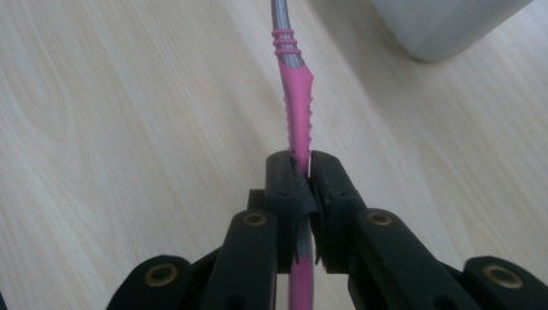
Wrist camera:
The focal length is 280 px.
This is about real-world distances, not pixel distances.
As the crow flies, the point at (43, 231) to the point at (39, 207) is 1.5cm.
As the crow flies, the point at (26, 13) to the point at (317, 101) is 19.8cm.
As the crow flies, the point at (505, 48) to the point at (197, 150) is 21.4cm.
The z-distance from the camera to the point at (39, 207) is 16.7cm.
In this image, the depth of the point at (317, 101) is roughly 17.9cm.
